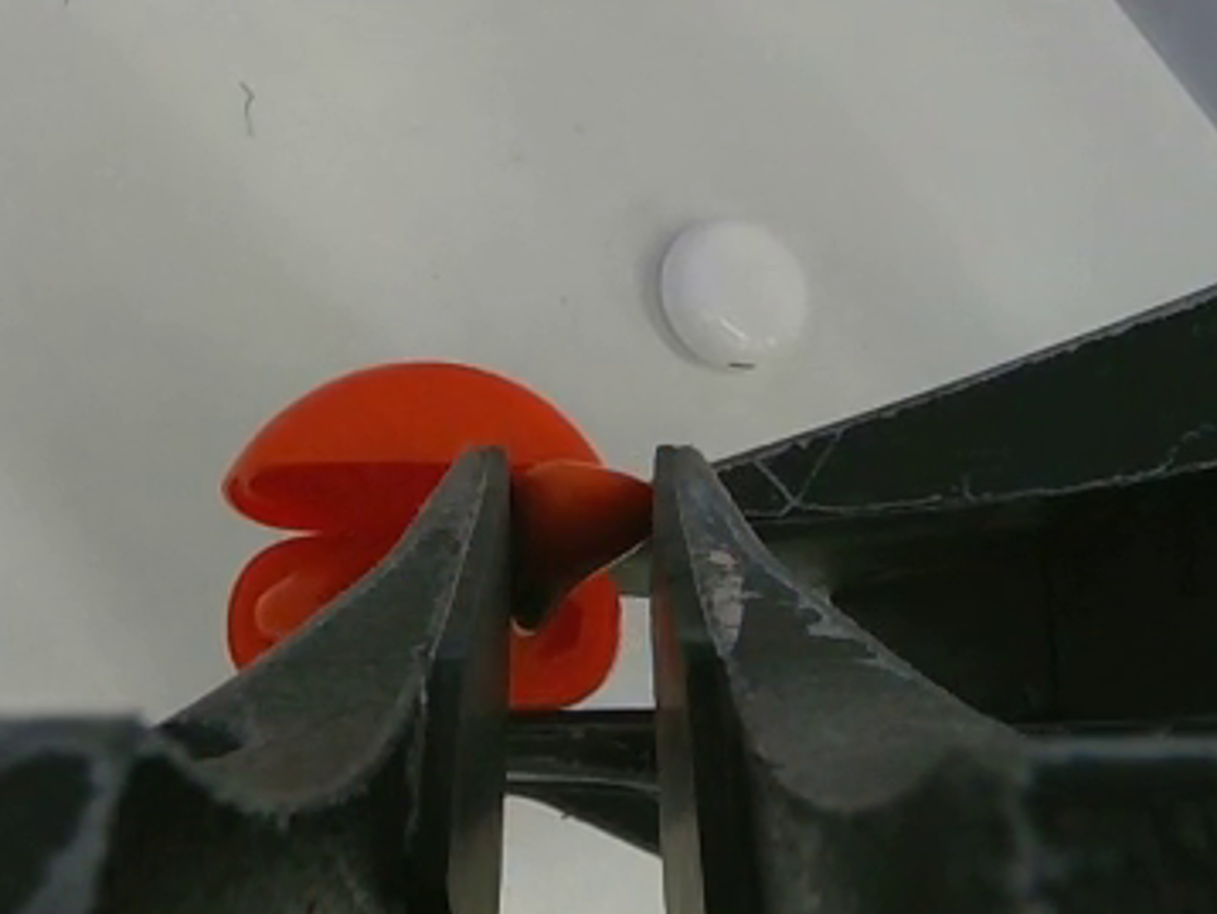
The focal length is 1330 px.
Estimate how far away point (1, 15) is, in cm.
36.2
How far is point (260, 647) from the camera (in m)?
0.162
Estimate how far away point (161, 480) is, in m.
0.333
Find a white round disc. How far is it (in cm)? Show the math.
Location: (729, 283)
Endpoints: (661, 295), (807, 295)
Apparent size = 807 - 661 = 146 px
Actual size: about 4.7 cm
Depth = focal length * actual size / apparent size = 1330 * 4.7 / 146 = 42.8 cm
